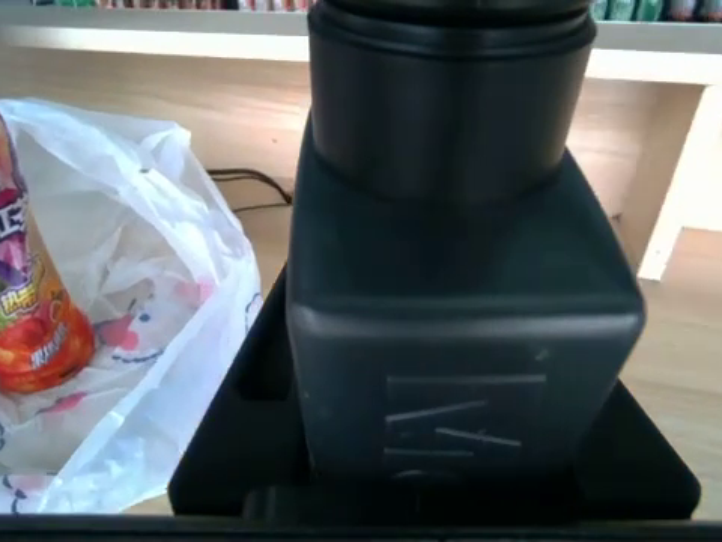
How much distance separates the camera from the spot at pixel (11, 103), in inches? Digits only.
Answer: 13.0
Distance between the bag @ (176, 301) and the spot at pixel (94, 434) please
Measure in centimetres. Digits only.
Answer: 13.3
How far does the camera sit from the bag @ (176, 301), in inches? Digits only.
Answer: 14.2
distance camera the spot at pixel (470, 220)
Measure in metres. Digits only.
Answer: 0.060
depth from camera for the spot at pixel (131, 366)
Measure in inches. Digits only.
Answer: 12.6
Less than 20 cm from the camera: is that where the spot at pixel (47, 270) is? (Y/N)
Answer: N.
